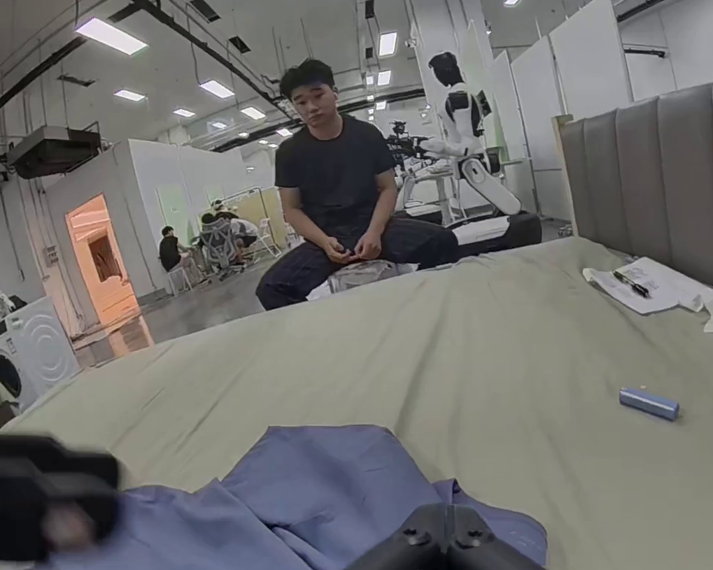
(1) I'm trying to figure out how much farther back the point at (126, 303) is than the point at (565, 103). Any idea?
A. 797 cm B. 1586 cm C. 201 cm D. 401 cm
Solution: D
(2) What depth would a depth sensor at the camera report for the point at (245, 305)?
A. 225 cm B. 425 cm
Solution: B
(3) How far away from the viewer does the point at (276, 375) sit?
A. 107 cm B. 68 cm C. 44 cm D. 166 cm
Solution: B
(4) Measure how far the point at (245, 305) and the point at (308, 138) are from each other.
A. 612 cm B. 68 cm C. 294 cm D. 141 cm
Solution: C
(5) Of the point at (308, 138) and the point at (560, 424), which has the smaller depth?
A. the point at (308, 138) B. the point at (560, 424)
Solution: B
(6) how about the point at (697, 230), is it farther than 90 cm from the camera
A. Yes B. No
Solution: B
